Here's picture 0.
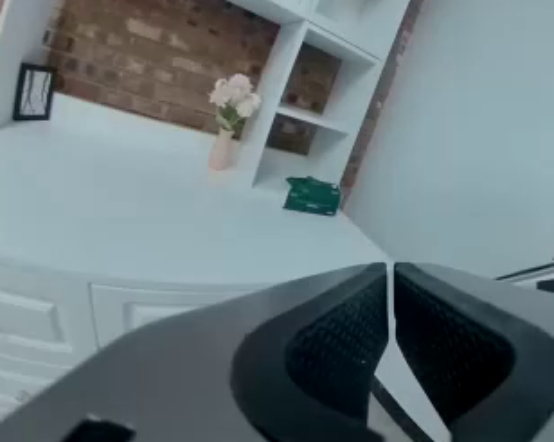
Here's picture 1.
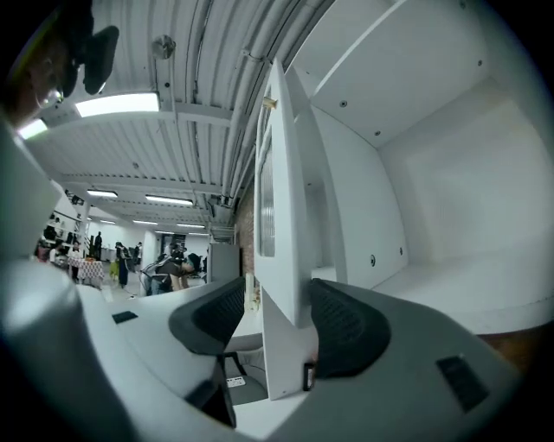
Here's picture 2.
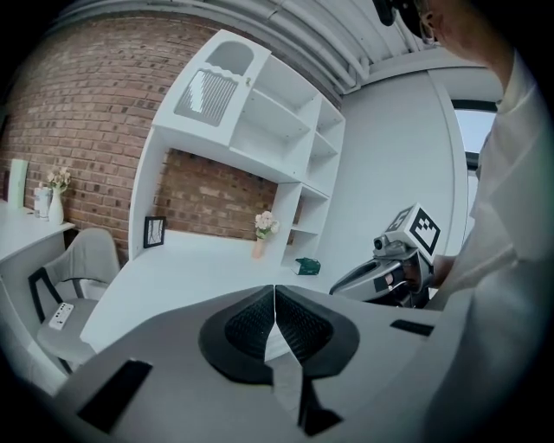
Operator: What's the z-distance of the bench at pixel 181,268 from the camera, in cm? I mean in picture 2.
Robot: 45.2 cm
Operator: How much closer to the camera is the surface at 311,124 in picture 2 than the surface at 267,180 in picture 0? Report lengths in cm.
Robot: 27.9 cm
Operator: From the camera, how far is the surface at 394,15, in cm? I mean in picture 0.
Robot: 63.7 cm
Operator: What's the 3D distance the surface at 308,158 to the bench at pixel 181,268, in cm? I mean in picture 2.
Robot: 82.5 cm
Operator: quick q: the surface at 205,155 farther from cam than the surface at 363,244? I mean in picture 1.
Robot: yes
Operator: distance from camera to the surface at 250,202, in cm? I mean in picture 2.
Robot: 88.6 cm
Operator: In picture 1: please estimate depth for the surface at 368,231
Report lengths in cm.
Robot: 15.0 cm
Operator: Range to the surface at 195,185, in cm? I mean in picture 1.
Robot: 264.1 cm
